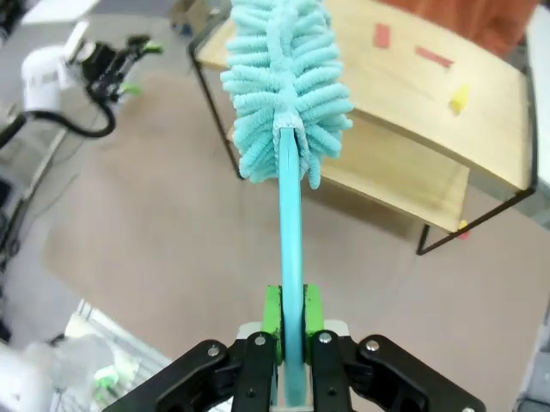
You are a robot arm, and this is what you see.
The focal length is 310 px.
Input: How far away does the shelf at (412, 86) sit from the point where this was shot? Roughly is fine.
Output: Approx. 289 mm.
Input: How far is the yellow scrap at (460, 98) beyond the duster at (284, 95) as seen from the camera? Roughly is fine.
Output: Approx. 152 mm.
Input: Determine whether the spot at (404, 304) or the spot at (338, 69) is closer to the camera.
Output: The spot at (338, 69).
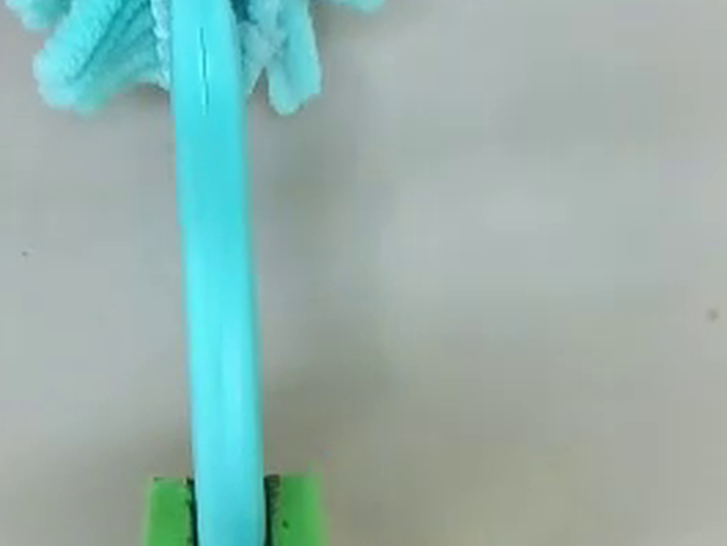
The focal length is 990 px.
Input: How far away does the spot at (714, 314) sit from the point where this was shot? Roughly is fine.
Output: Approx. 236 mm.
